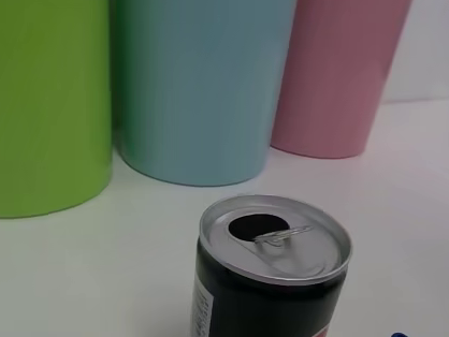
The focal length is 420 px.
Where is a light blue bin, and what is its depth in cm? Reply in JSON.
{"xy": [205, 3], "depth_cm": 30.0}
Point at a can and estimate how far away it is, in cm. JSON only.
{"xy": [266, 291], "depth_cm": 12.6}
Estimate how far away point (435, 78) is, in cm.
75.1
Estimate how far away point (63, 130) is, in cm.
29.7
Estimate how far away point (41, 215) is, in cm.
32.1
